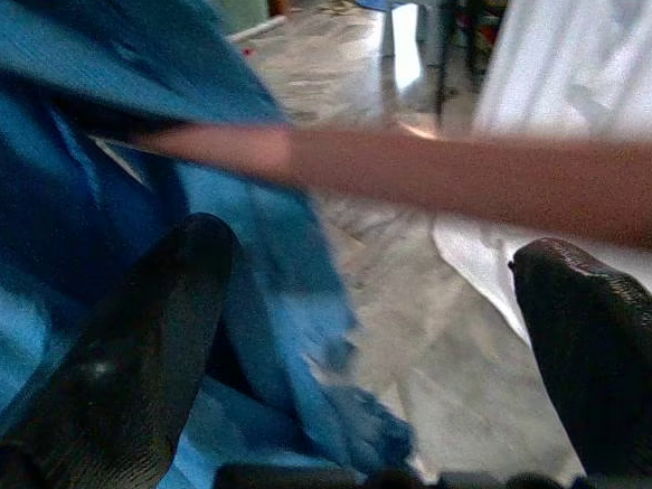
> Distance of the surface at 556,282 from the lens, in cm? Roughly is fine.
It's roughly 8 cm from the lens.
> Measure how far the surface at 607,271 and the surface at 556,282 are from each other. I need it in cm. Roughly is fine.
It's about 1 cm.
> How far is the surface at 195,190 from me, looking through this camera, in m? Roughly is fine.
Estimated at 0.12 m.
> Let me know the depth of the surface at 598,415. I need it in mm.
That's 70 mm.
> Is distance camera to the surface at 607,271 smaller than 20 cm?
Yes
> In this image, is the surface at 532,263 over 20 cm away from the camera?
No
